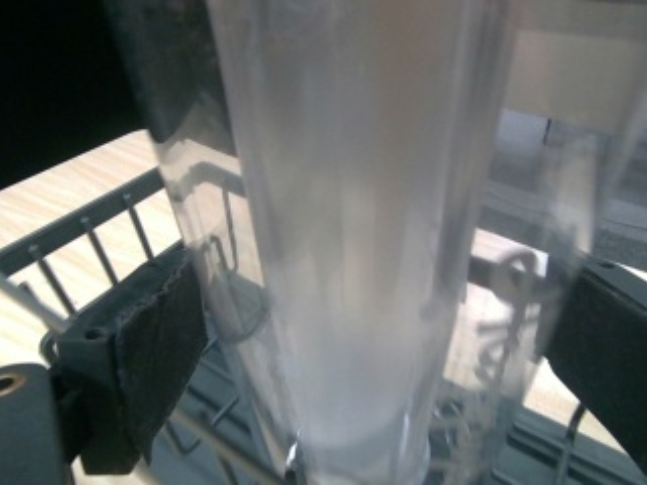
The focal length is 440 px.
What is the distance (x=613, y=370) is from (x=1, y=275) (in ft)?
0.555

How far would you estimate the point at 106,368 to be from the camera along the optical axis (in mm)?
61

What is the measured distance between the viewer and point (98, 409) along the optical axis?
0.063 m

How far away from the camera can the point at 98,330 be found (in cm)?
6.3

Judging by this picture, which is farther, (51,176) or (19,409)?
(51,176)

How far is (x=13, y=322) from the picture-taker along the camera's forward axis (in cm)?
26.7

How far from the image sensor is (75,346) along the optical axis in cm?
6.0

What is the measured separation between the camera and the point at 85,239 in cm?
32.9

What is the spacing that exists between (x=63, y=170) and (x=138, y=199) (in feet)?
0.954

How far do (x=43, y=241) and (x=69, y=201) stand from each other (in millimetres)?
244

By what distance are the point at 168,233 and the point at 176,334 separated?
26.8 centimetres

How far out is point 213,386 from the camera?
0.196 meters

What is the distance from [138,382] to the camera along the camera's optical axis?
0.220ft

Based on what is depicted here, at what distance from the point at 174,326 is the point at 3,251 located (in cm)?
11.1

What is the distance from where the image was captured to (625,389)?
69 millimetres

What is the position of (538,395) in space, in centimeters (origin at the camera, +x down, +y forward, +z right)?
(7.5, 21.2, 10.5)

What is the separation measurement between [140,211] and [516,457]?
311 mm

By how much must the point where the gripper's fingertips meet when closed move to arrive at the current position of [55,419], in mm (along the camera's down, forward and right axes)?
(14, -60, -42)

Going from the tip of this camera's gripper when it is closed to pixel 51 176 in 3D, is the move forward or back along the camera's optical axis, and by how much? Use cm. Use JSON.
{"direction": "forward", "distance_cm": 29.6}

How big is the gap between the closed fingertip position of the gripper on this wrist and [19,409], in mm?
77

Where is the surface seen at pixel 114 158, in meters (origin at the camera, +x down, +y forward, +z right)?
(-0.082, 0.432, -0.204)

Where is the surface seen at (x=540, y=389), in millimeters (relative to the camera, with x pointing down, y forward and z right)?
(73, 215, 108)
